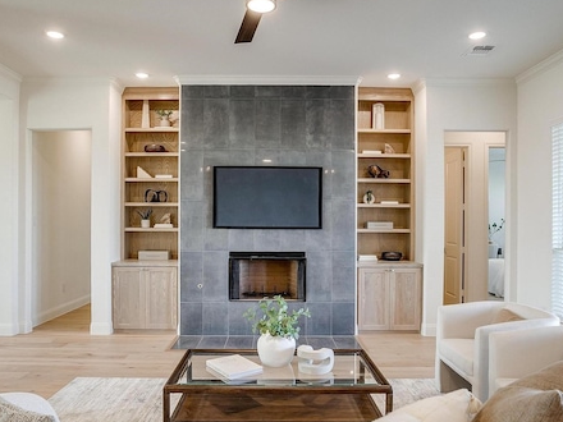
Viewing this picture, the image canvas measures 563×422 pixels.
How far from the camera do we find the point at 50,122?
4.98 metres

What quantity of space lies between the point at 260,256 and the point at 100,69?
2620 millimetres

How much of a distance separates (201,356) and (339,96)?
3354 millimetres

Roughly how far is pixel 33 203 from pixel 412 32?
14.4 feet

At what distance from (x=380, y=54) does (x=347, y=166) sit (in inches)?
48.9

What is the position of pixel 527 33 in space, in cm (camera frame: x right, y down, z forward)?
(205, -147, 389)

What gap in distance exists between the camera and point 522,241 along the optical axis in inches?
192

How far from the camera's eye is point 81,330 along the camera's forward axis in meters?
4.99

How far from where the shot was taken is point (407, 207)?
548 centimetres

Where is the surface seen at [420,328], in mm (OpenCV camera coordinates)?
(1569, 1334, 5071)

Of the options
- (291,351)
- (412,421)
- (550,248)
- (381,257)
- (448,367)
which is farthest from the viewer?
(381,257)

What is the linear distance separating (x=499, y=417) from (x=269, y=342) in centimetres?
166

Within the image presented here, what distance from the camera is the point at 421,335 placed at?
4973mm

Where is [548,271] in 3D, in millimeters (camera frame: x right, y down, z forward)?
(2576, 595, 4410)

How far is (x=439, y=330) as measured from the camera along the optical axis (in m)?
3.29

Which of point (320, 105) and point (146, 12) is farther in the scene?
point (320, 105)

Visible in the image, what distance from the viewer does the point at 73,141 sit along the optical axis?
6.22m

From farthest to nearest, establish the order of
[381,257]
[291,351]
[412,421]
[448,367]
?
[381,257] → [448,367] → [291,351] → [412,421]

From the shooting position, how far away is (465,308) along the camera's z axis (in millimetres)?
3293

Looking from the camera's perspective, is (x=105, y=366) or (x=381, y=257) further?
(x=381, y=257)

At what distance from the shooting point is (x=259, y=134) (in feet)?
16.4

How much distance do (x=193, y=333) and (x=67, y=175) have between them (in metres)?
2.90

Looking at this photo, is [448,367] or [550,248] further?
[550,248]
